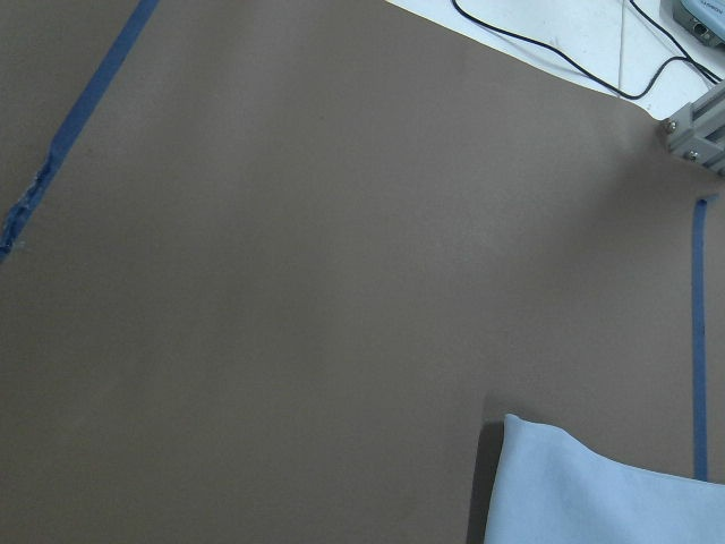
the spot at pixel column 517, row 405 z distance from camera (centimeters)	29.5
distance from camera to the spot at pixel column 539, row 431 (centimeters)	28.8
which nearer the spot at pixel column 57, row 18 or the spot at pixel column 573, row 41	spot at pixel column 57, row 18
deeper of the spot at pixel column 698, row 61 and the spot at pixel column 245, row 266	spot at pixel column 698, row 61
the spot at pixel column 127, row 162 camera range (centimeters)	28.0
